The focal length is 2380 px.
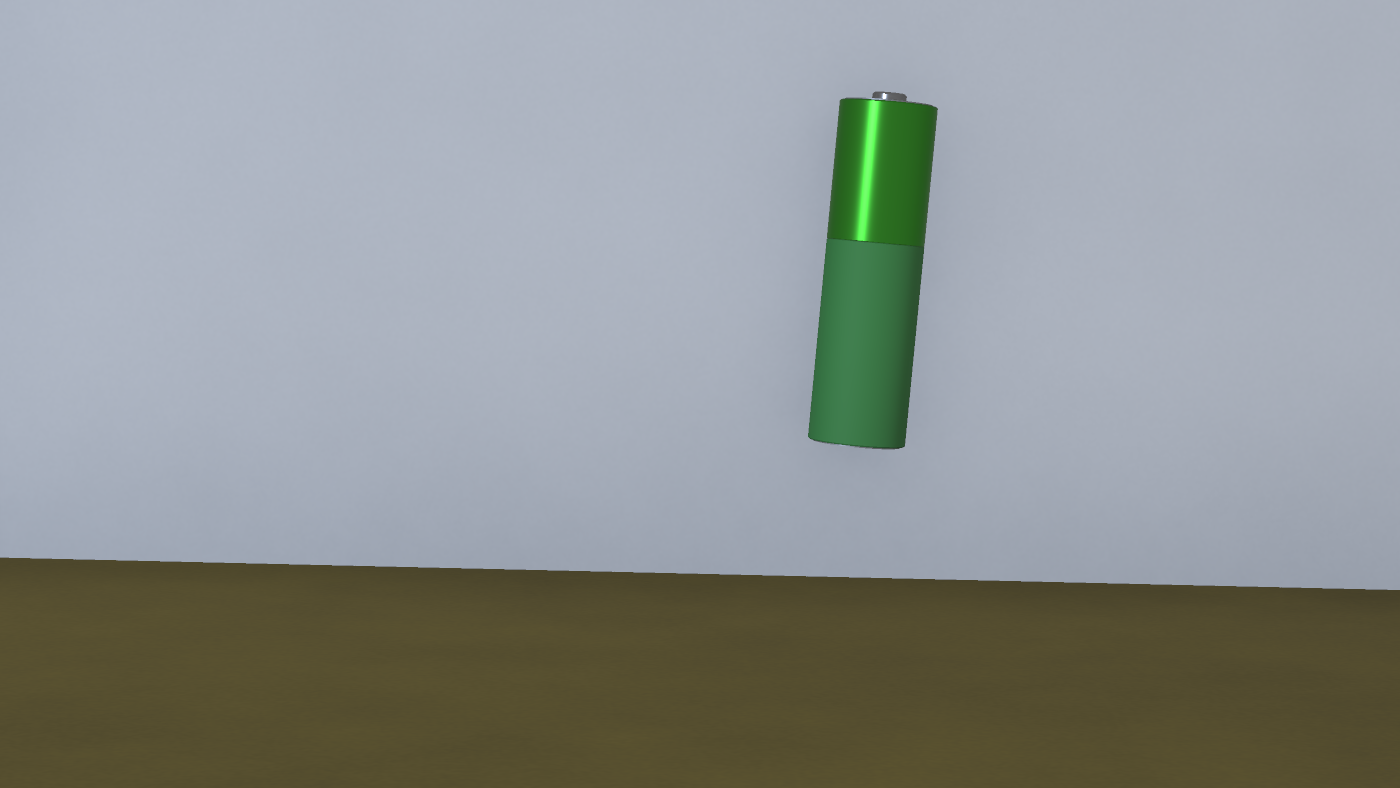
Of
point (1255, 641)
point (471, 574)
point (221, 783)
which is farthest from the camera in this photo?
point (471, 574)

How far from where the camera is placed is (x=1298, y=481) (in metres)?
0.357

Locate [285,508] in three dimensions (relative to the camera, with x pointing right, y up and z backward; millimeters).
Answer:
(-62, -17, -357)

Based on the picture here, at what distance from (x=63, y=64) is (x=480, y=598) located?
0.337 feet

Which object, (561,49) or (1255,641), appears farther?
(561,49)

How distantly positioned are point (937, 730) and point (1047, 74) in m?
0.136

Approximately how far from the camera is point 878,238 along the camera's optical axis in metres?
0.340

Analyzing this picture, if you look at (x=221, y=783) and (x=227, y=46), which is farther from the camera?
(x=227, y=46)

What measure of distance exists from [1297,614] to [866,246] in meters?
0.079

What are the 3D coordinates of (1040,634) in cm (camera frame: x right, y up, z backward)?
(4.4, -3.1, -31.0)

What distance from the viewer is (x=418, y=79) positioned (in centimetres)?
35.2

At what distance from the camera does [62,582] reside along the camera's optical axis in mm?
334

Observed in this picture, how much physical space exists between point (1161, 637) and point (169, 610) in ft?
0.426

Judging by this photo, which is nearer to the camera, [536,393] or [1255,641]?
[1255,641]

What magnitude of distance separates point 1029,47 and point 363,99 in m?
0.099

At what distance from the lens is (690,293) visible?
35.5cm

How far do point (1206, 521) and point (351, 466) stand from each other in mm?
128

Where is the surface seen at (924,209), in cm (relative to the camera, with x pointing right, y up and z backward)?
(3.2, 2.7, -34.3)

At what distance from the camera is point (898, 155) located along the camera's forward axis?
339 mm

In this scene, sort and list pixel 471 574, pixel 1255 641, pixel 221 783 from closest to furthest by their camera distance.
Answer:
1. pixel 221 783
2. pixel 1255 641
3. pixel 471 574

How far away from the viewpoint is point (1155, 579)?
0.358 meters

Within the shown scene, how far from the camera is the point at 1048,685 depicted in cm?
27.5

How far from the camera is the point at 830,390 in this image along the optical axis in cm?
34.3
